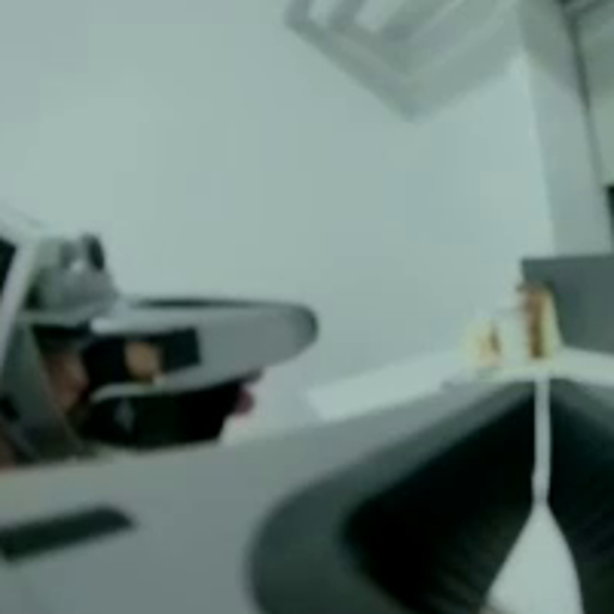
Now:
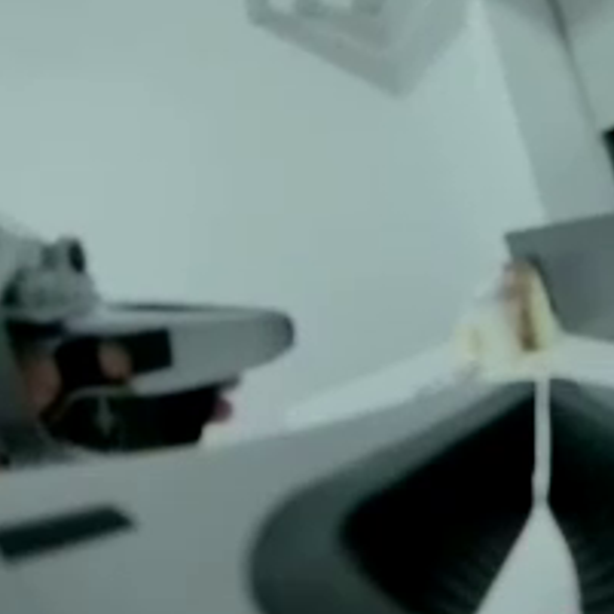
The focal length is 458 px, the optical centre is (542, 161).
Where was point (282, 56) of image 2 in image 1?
[311, 64]
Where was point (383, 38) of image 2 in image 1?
[405, 65]
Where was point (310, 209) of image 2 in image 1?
[317, 211]
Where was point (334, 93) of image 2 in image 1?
[354, 107]
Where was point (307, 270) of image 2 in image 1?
[307, 268]
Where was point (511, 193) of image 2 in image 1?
[529, 226]
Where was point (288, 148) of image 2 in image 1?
[305, 151]
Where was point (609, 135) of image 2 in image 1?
[611, 189]
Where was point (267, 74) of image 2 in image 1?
[295, 79]
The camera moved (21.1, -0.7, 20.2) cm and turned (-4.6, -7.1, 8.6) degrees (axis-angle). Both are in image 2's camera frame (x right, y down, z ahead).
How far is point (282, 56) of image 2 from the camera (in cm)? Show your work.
In image 1: (311, 64)
Lens distortion: too large to triangulate
Depth ≈ 156.9 cm
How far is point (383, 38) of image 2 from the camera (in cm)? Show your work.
In image 1: (405, 65)
Lens distortion: too large to triangulate
Depth ≈ 177.3 cm
